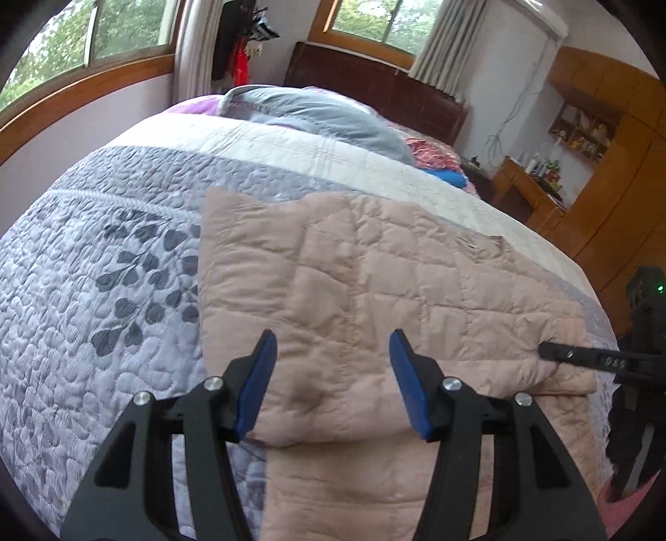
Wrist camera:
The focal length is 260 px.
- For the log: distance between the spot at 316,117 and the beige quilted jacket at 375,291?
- 28.3 inches
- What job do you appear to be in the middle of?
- Folding a quilted garment
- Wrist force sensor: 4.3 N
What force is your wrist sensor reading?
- My wrist sensor reads 4.3 N.
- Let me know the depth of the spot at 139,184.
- 10.0 inches
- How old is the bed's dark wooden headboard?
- I can't tell its age from a photo.
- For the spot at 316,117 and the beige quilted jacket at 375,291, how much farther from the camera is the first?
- 19.4 inches
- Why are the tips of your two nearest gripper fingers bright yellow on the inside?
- They're blue, not yellow.
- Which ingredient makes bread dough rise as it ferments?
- Yeast
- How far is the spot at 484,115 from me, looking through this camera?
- 80.4 inches
